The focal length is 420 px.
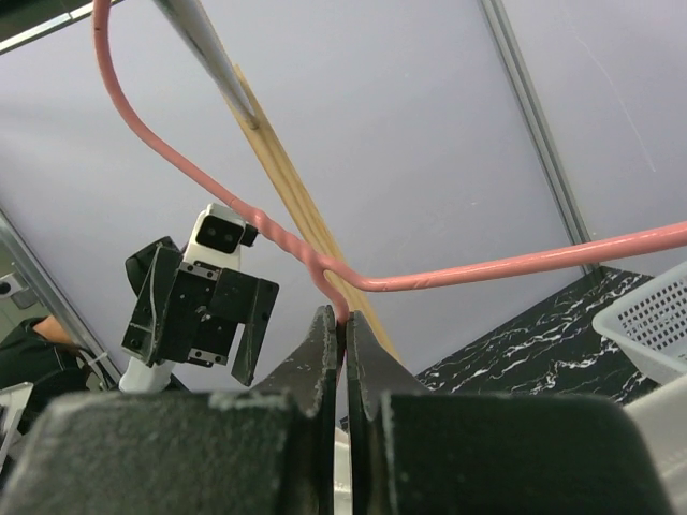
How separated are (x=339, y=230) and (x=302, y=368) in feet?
2.634

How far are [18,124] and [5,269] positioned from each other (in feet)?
0.883

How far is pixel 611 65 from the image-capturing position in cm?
68.2

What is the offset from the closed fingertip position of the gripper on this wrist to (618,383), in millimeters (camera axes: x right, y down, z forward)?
(424, 170, 498)

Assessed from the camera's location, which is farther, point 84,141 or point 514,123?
point 514,123

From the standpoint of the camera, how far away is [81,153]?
2.566 feet

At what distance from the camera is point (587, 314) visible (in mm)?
840

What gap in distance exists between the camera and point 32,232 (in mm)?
786

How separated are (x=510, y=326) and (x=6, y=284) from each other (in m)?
1.010

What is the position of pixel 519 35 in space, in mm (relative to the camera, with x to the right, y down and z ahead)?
(344, -455, 836)

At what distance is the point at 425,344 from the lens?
3.146ft

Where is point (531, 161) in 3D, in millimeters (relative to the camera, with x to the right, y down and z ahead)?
(411, -225, 934)

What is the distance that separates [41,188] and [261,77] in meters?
0.464

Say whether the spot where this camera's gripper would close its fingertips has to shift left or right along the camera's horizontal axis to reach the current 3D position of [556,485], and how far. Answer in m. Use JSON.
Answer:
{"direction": "right", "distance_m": 0.017}

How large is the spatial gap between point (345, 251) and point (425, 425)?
865 millimetres

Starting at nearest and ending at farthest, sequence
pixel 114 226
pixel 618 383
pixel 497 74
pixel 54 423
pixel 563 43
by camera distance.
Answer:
pixel 54 423, pixel 618 383, pixel 563 43, pixel 114 226, pixel 497 74

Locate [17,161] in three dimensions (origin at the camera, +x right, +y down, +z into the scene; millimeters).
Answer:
(-608, -185, 765)

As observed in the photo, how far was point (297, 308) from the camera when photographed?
0.902 meters

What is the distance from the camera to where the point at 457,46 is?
867 millimetres

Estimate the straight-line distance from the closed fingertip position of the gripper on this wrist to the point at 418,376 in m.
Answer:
0.839

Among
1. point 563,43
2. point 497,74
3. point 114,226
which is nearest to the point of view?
point 563,43

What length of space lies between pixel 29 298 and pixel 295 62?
67.9 centimetres

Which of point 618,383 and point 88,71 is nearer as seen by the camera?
point 618,383

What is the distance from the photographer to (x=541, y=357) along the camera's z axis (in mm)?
790

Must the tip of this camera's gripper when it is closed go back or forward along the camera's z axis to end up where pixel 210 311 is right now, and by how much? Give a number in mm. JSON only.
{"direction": "forward", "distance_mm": 259}

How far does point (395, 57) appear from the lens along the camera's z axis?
85.3cm

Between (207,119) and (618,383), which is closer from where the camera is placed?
(618,383)
